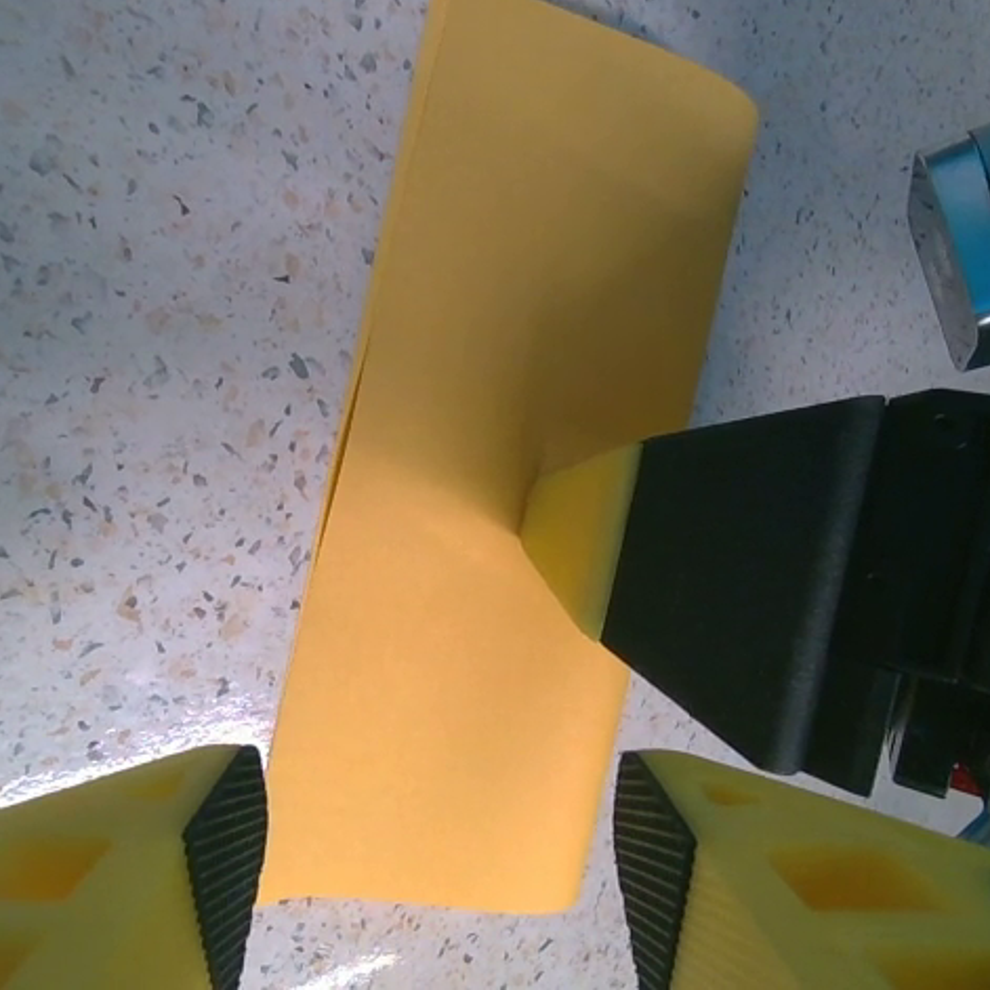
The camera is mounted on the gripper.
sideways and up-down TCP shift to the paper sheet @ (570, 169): 2.9 cm right / 5.2 cm up
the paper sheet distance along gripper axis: 13.3 cm
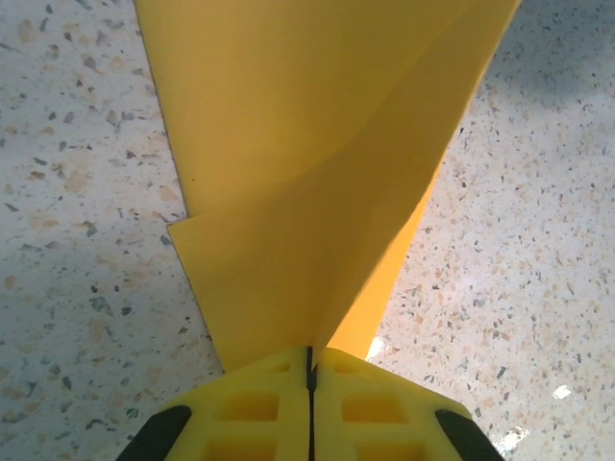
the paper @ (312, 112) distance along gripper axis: 4.5 cm
